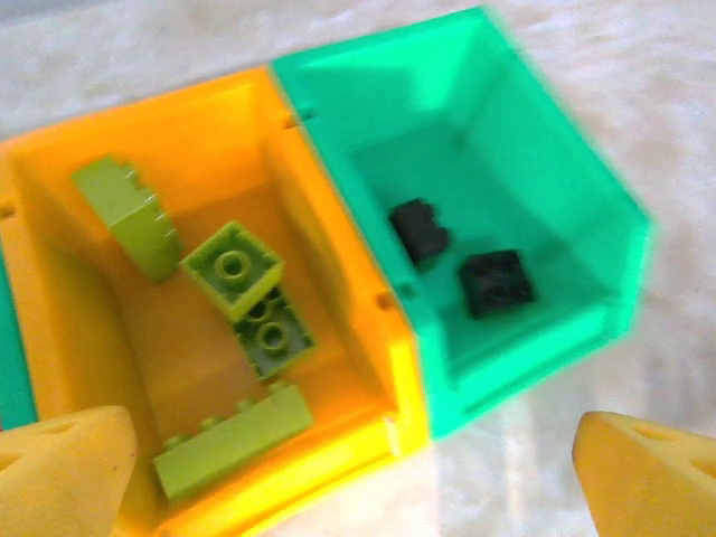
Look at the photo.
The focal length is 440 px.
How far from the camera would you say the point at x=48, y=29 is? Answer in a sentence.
That's 11.5 in.
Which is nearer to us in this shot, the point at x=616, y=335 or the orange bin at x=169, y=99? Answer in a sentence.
It looks like the orange bin at x=169, y=99 is nearer.
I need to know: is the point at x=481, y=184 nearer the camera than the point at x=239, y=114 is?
No.
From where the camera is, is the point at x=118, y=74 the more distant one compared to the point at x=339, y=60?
Yes.
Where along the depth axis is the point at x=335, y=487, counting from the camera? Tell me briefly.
7.0 in.
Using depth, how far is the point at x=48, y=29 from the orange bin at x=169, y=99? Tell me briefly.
7.3 in or so.
